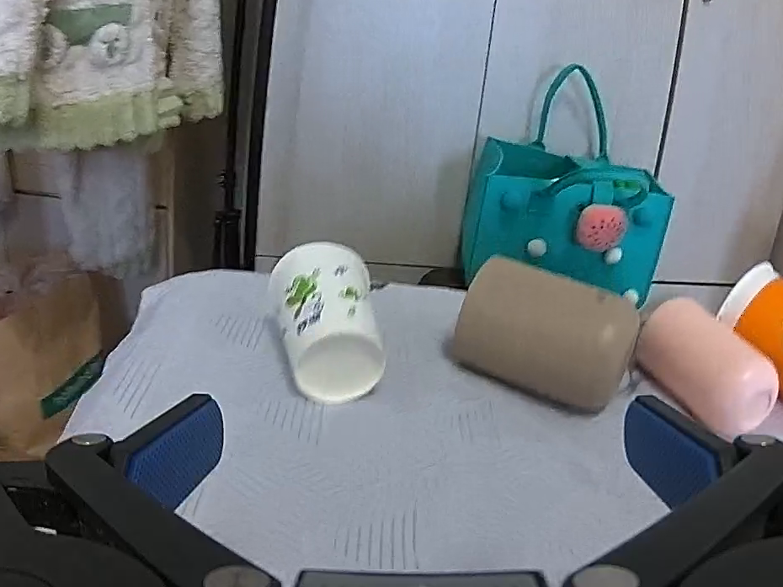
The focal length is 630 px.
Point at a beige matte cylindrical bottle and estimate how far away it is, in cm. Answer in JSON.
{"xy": [556, 336], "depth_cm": 36.7}
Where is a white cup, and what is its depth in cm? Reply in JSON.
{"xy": [317, 283], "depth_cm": 36.5}
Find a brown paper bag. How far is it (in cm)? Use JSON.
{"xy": [13, 378], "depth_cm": 79.2}
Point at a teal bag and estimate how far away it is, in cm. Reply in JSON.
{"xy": [579, 218], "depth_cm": 84.8}
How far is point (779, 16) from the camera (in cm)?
101.1
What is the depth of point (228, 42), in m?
0.99
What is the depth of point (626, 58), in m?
1.00
